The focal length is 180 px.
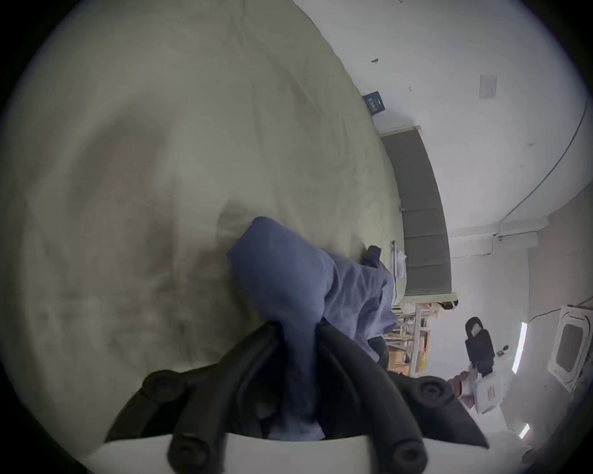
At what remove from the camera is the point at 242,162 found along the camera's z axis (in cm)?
10.1

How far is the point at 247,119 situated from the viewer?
104 millimetres

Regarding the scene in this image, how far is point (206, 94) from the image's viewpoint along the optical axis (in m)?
0.076

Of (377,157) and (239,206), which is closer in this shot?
(239,206)

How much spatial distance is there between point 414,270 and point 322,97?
3.098ft

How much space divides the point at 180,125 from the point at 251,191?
2.27 inches

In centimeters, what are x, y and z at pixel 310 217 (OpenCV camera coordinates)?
(1.3, -1.8, 16.5)

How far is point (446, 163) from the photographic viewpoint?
1344 mm

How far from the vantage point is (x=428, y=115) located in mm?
884

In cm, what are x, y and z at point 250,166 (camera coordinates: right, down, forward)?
(-2.9, -4.4, 10.7)

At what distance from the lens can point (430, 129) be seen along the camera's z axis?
1.011 meters

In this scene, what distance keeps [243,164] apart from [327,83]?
32.1cm

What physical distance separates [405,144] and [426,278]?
0.889 meters

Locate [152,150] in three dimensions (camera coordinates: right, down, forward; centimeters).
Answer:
(-6.3, -3.8, 5.7)

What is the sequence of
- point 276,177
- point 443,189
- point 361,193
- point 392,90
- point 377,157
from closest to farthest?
point 276,177, point 361,193, point 377,157, point 392,90, point 443,189

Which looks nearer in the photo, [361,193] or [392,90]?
[361,193]

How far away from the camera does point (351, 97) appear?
0.478 metres

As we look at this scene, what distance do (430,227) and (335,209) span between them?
0.934 metres

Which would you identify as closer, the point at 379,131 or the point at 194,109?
the point at 194,109

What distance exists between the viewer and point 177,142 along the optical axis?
2.64 inches

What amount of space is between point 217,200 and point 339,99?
0.393 metres

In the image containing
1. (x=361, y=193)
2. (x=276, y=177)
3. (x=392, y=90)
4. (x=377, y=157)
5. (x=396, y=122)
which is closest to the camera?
(x=276, y=177)

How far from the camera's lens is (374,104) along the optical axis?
3.030ft
